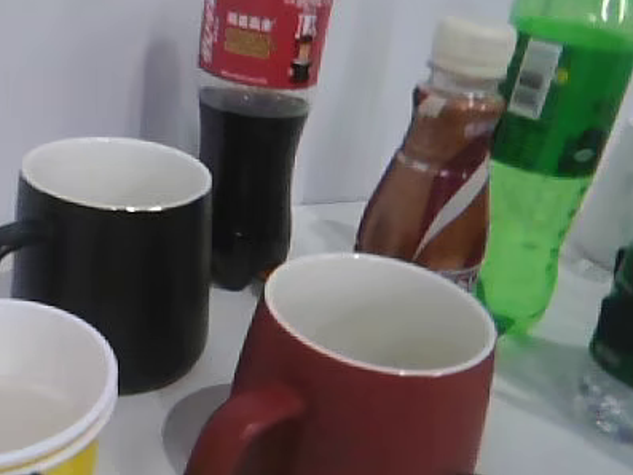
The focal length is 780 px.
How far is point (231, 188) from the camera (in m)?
0.41
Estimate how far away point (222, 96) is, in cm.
38.6
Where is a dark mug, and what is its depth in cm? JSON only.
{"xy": [110, 235], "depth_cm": 30.2}
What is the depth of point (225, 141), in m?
0.40
